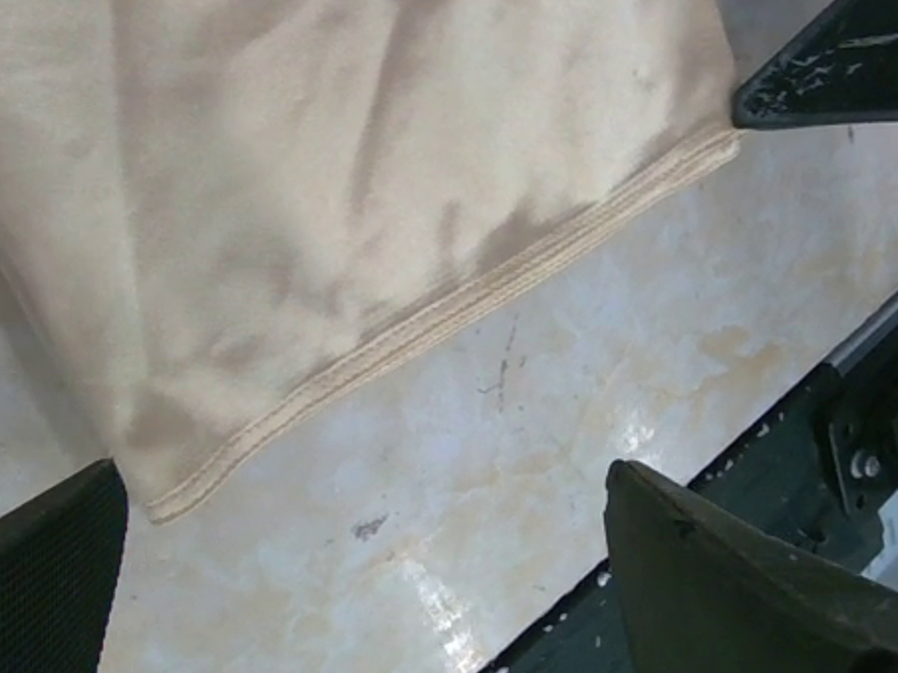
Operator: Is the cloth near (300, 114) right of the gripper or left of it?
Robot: left
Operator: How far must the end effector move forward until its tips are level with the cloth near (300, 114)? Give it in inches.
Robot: 4.6
